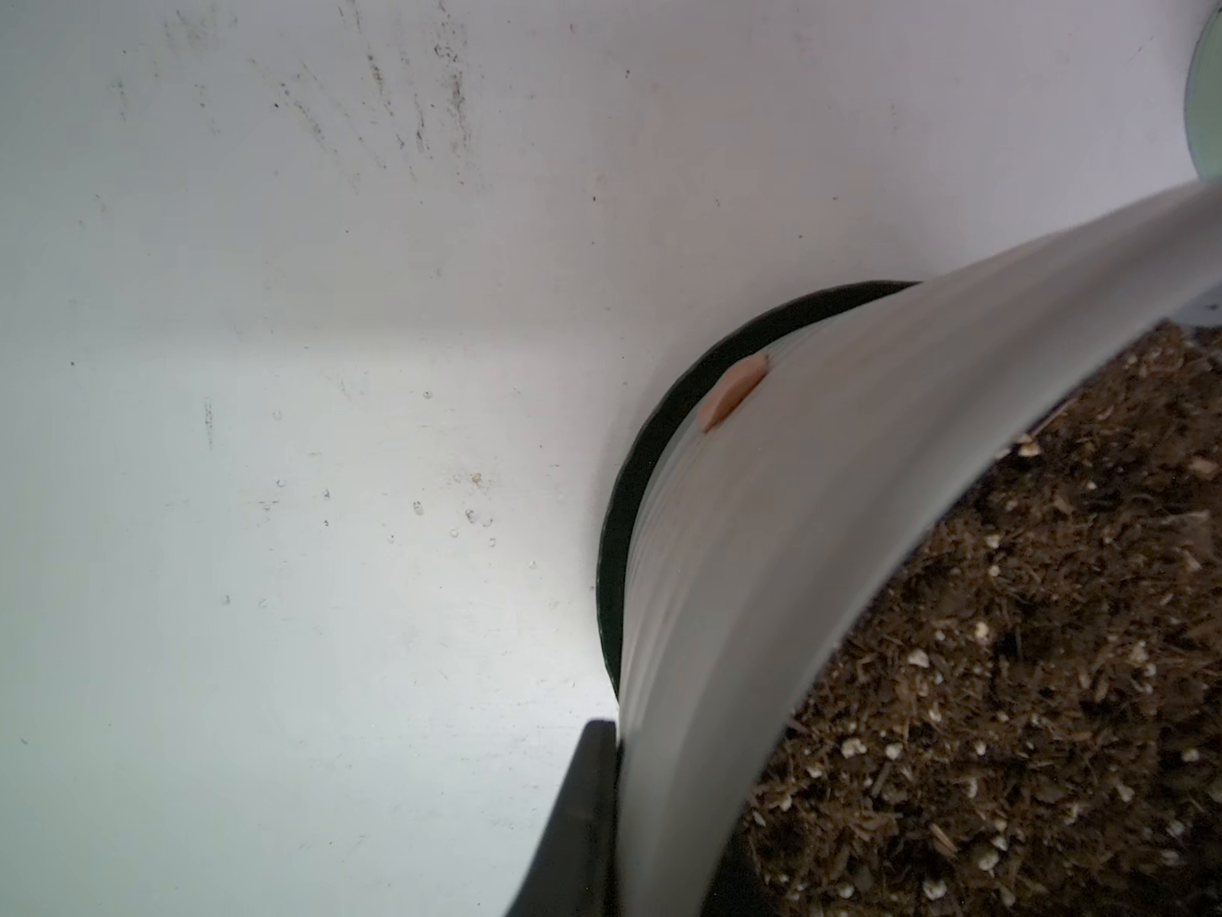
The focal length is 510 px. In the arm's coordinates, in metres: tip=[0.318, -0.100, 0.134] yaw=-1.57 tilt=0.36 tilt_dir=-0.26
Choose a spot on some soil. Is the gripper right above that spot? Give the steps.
Soil: pixel (1061, 733)
Going straight down, the gripper lands at: (615, 540)
Offset right in the picture ≈ 0.112 m
Offset up in the picture ≈ -0.023 m
Picture right, in the arm's axes = (cos(yaw), sin(yaw)) = (cos(-1.57), sin(-1.57)) = (0.001, -1.000)
Picture up, in the arm's axes = (-sin(yaw), cos(yaw)) = (1.000, 0.001)
Move = offset right · picture right + offset up · picture up = 0.112 · (0.001, -1.000) + (-0.023) · (1.000, 0.001) = (-0.023, -0.112) m
New position = tip + move = (0.318, -0.100) + (-0.023, -0.112) = (0.295, -0.212) m
Length of the move = √((-0.023)² + (-0.112)²) = 0.114 m
Lined up (within 0.02 m)? 0.114 ≥ 0.02, so no
